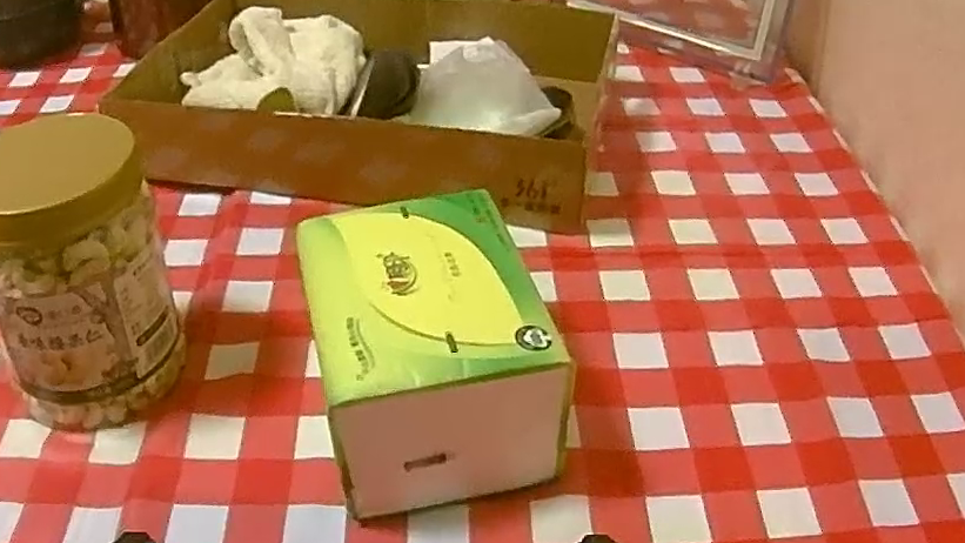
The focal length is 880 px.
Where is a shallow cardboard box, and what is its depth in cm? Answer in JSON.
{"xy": [339, 160], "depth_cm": 54.7}
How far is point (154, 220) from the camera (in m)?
0.418
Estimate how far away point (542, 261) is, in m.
0.513
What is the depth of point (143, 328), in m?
0.427
